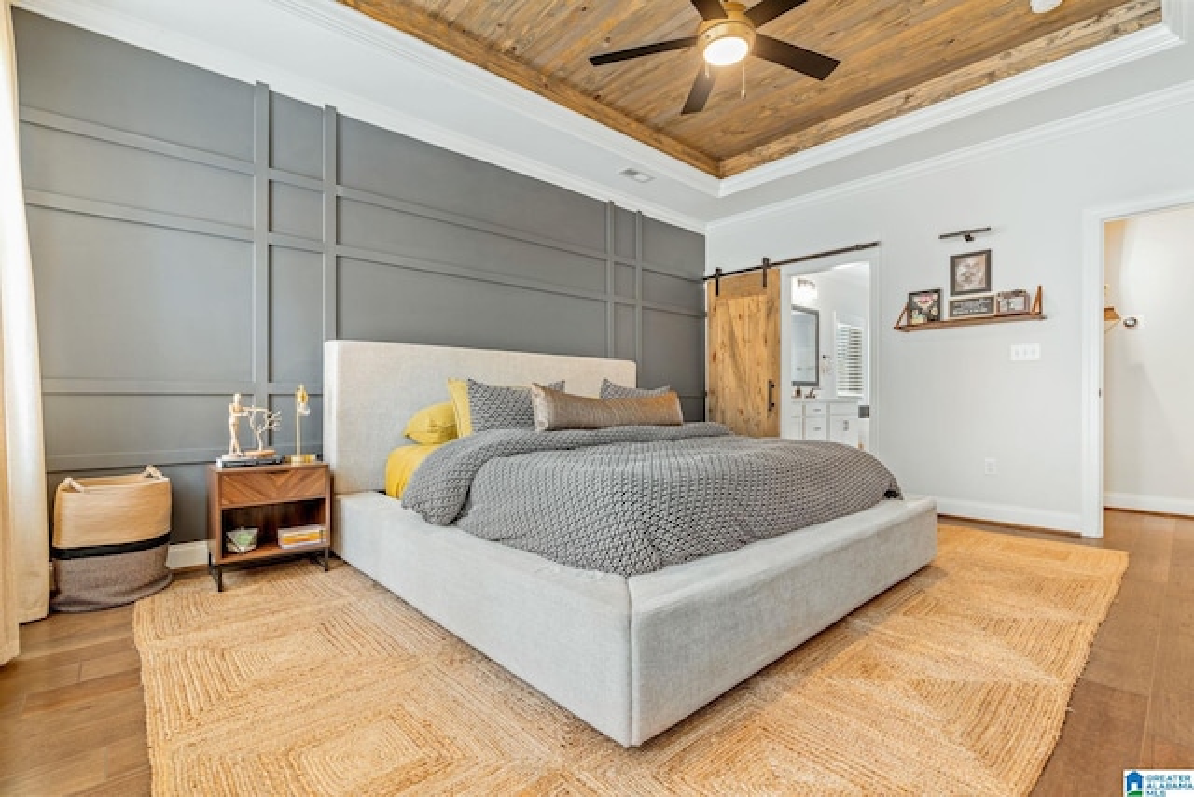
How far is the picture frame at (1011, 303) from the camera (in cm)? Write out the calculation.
Edges: (995, 301), (1032, 301)
True span: about 24.6 cm
Span in the image = 1032 - 995 = 37 px
Focal length: about 540 px
Depth = focal length * true span / span in the image = 540 * 24.6 / 37 = 359.0 cm
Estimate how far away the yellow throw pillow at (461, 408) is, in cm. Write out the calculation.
Edges: (456, 378), (462, 437)
True span: about 33.0 cm
Span in the image = sqrt((462 - 456)^2 + (437 - 378)^2) = 59 px
Depth = focal length * true span / span in the image = 540 * 33.0 / 59 = 302.0 cm
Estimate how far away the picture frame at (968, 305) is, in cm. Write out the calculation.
Edges: (947, 308), (995, 304)
True span: about 33.1 cm
Span in the image = sqrt((995 - 947)^2 + (308 - 304)^2) = 48 px
Depth = focal length * true span / span in the image = 540 * 33.1 / 48 = 372.4 cm
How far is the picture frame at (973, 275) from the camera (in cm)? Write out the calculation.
Edges: (969, 252), (969, 294)
True span: about 30.1 cm
Span in the image = 294 - 252 = 42 px
Depth = focal length * true span / span in the image = 540 * 30.1 / 42 = 387.0 cm
